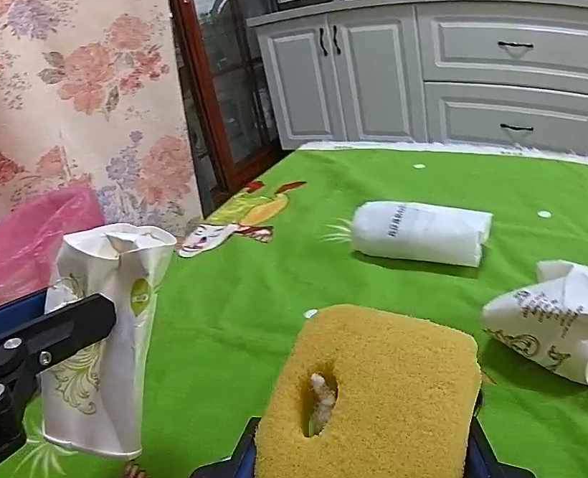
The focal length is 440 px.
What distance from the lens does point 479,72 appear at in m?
1.471

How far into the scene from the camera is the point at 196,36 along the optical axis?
1.815m

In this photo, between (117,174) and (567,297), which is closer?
(567,297)

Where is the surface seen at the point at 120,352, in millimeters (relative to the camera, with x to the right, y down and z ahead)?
(-72, 43, 167)

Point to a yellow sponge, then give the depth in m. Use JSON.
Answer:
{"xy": [367, 436], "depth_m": 0.094}

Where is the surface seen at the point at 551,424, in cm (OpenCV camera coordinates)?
(11.8, 8.2, 16.5)

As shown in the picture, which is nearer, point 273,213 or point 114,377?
point 114,377

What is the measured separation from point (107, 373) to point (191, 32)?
6.365 ft

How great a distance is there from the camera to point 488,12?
1332 millimetres

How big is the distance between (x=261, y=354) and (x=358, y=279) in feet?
0.280

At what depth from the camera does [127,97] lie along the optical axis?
0.666m

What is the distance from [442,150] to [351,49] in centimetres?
144.1

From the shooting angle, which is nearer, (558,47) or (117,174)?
(117,174)

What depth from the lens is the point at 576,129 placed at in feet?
4.424

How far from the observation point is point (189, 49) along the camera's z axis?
1827mm

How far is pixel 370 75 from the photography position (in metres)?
1.737

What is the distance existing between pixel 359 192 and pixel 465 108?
1.395m

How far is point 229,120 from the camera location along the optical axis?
215.4 centimetres
